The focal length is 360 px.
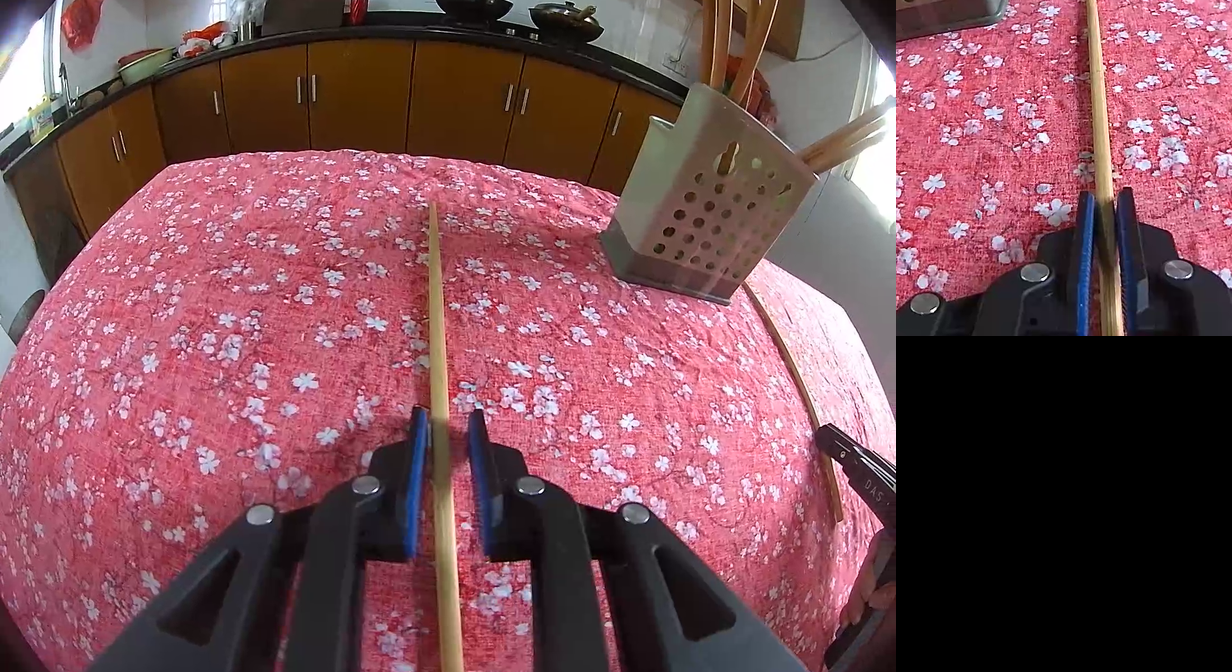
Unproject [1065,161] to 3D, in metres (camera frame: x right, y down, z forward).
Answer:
(0.001, -0.002, 0.147)

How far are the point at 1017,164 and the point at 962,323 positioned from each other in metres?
0.08

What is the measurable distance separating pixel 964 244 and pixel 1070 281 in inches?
2.61

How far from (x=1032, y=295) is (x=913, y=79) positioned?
0.534 feet

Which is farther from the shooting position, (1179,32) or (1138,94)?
(1179,32)

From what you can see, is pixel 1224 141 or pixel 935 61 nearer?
pixel 1224 141

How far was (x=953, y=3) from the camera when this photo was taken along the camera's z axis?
19.9 centimetres

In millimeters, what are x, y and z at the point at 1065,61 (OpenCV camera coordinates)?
(0, -55, 180)

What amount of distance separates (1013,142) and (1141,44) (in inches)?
3.41

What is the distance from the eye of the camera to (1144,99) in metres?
0.16

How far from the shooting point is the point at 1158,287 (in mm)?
79

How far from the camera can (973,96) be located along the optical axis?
0.18m

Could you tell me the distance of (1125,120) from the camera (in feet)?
0.51

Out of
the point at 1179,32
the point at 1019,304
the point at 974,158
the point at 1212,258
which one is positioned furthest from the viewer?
the point at 1179,32

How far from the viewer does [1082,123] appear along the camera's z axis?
0.514 feet

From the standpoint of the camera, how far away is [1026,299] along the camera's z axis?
0.08 metres

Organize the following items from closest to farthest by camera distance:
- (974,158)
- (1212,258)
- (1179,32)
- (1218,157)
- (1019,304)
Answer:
1. (1019,304)
2. (1212,258)
3. (1218,157)
4. (974,158)
5. (1179,32)

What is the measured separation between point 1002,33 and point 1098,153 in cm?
11.0

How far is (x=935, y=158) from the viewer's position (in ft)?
0.52

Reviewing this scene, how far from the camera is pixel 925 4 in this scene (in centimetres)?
19.9

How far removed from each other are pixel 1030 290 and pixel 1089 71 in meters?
0.12

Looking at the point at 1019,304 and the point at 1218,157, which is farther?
the point at 1218,157

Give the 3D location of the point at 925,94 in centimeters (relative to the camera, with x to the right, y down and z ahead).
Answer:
(-7.7, -3.8, 18.4)
